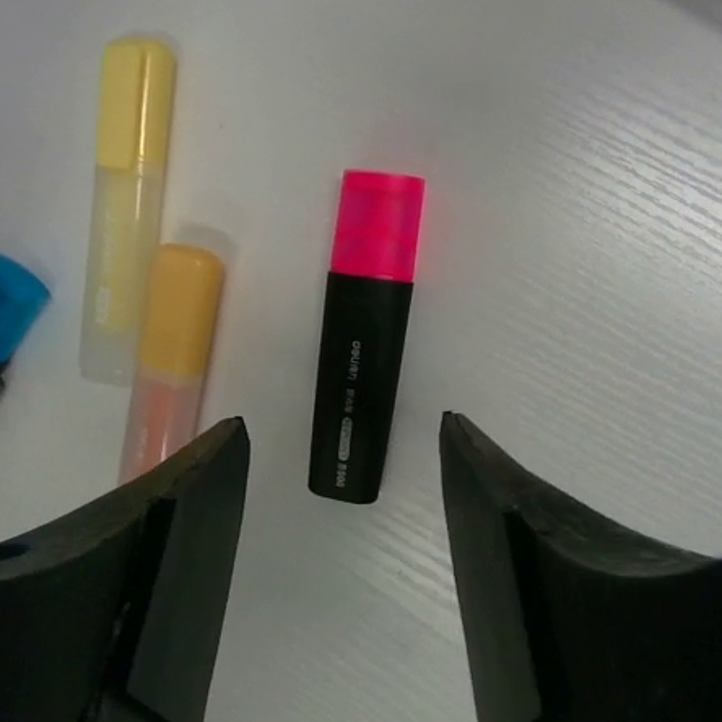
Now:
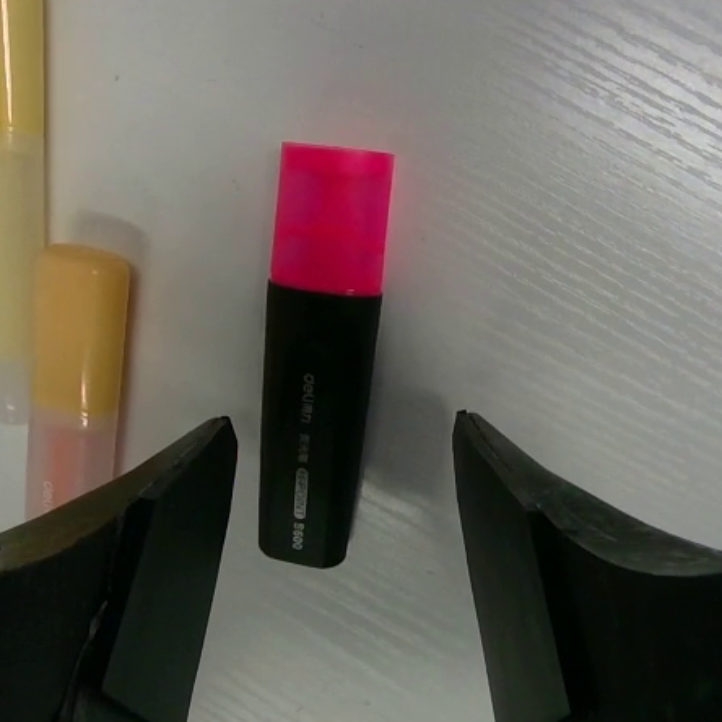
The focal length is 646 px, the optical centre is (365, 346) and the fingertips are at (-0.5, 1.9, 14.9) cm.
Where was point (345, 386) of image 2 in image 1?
[383, 351]
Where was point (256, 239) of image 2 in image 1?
[319, 248]
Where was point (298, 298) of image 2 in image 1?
[350, 281]
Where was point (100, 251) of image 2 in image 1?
[200, 249]
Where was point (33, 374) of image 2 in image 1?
[141, 342]
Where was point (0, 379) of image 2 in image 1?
[113, 347]
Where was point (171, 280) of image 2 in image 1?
[252, 275]
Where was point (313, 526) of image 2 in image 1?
[353, 467]
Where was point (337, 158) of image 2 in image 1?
[383, 180]
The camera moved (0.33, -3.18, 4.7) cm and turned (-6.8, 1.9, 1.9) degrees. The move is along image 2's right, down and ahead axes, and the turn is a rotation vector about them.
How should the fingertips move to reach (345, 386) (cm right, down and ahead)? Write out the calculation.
Same point in image 1: (383, 351)
Lens distortion: small
Without the rotation = (383, 351) rotated by (6.8, -1.9, -1.9) degrees = (360, 274)
Parallax in y = 274 - 386 = -112 px
Pixels from centre = 274 - 346 = -72 px
Depth = (focal length × move down - pixels from centre × move ahead) / parallax = (646 × (-3.18) - (-72) × 4.7) / (-112) = (-2054.28 - (-338.4)) / (-112) = -1715.88 / (-112) = 15.3 cm
Right of the camera = (x - centre x) × depth / focal length = (345 - 365) × 15.3 / 646 = -0.5 cm
Down from the camera = (y - centre y) × depth / focal length = (386 - 346) × 15.3 / 646 = 0.9 cm
Offset = (right, down, depth) - fingertips = (-0.5, 0.9, 15.3) - (-0.5, 1.9, 14.9) = (0.0, -1.0, 0.4) cm
Between the fingers? maybe
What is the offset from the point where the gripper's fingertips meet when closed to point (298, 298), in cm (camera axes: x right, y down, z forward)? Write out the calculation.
Same point in image 1: (350, 281)
Lens distortion: small
Without the rotation = (350, 281) rotated by (6.8, -1.9, -1.9) degrees = (325, 203)
Parallax in y = 203 - 298 = -95 px
Pixels from centre = 203 - 346 = -143 px
Depth = (focal length × move down - pixels from centre × move ahead) / parallax = (646 × (-3.18) - (-143) × 4.7) / (-95) = (-2054.28 - (-672.1)) / (-95) = -1382.18 / (-95) = 14.5 cm
Right of the camera = (x - centre x) × depth / focal length = (298 - 365) × 14.5 / 646 = -1.5 cm
Down from the camera = (y - centre y) × depth / focal length = (298 - 346) × 14.5 / 646 = -1.1 cm
Offset = (right, down, depth) - fingertips = (-1.5, -1.1, 14.5) - (-0.5, 1.9, 14.9) = (-1.0, -3.0, -0.4) cm
Between the fingers? no
